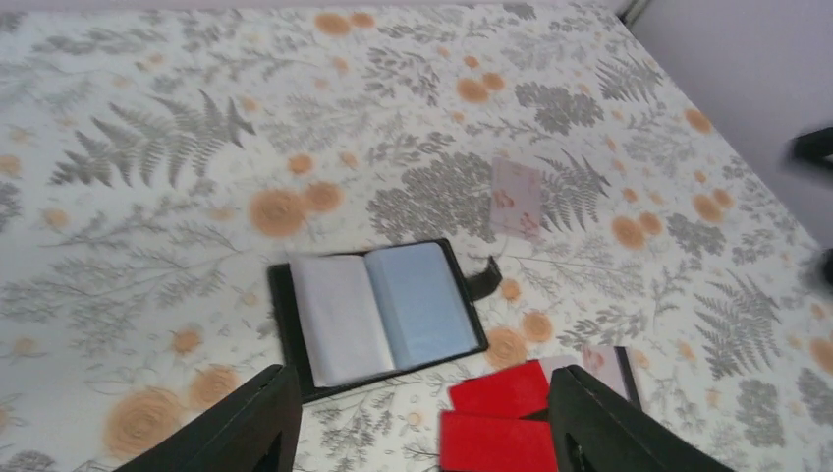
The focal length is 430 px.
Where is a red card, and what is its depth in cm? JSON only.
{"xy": [507, 393], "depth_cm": 33.3}
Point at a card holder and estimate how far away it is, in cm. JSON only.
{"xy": [478, 285], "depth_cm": 36.9}
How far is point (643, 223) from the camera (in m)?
0.48
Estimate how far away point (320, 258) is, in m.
0.34
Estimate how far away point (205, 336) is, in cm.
29.3
